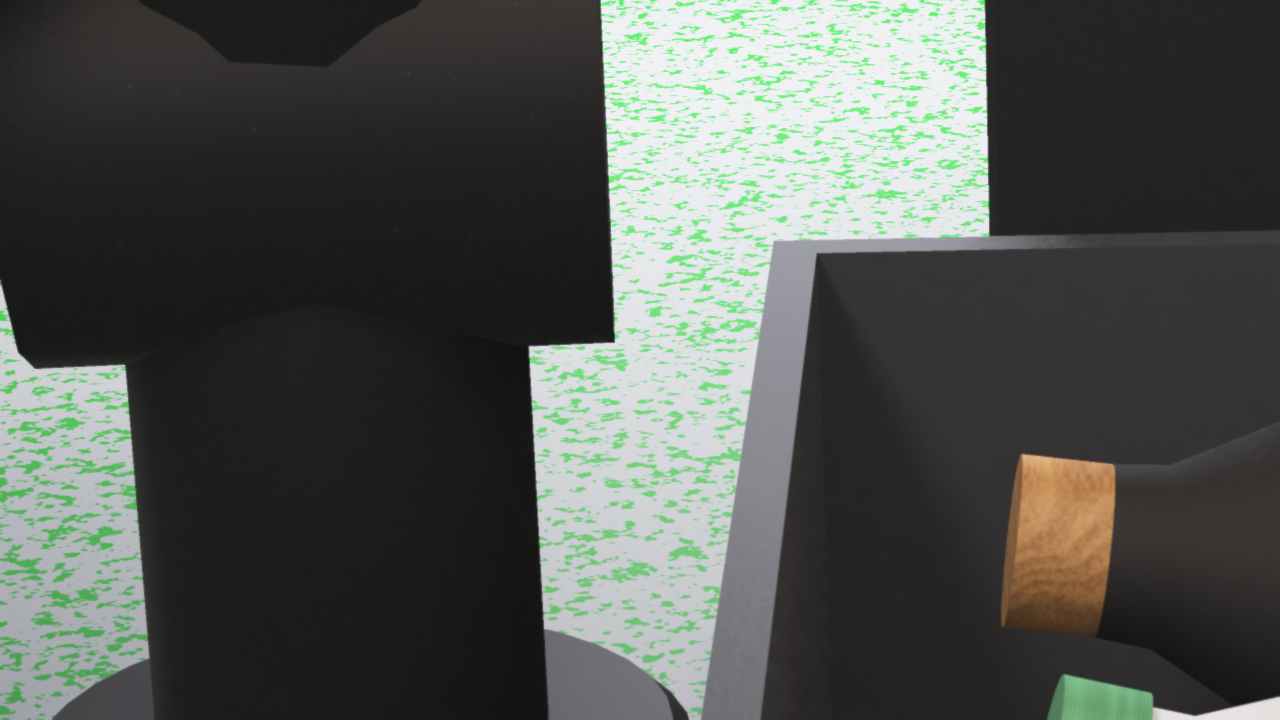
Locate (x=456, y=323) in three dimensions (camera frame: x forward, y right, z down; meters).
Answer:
(0.874, -0.035, -0.007)

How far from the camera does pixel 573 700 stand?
94.9 cm

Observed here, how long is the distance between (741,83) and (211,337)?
2.225 ft

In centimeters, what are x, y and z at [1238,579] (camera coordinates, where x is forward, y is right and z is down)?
(77.6, 10.0, 3.7)

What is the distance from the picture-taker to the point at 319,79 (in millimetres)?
844

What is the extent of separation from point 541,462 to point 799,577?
34.6 cm

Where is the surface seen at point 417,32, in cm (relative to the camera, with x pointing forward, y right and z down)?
(84.4, -4.0, -6.0)

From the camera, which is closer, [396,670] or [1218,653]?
[1218,653]

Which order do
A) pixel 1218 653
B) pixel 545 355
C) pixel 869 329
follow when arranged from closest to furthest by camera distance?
pixel 1218 653
pixel 869 329
pixel 545 355

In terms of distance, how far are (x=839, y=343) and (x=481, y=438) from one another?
9.7 cm

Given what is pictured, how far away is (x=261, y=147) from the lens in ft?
2.77

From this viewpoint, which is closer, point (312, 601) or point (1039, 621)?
point (1039, 621)

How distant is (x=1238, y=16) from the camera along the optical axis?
992mm

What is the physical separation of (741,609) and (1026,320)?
0.20 meters

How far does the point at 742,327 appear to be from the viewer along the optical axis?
129.0 centimetres

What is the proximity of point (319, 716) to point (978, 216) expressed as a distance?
0.53 meters

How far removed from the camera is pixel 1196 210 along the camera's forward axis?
3.292 ft

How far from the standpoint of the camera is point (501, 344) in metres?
0.89

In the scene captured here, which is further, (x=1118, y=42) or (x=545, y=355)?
(x=545, y=355)

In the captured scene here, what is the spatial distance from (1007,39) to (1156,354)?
0.262ft

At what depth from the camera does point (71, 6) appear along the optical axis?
84.6 centimetres

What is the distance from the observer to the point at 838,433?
37.79 inches

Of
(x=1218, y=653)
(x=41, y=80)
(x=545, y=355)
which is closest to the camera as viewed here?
(x=1218, y=653)
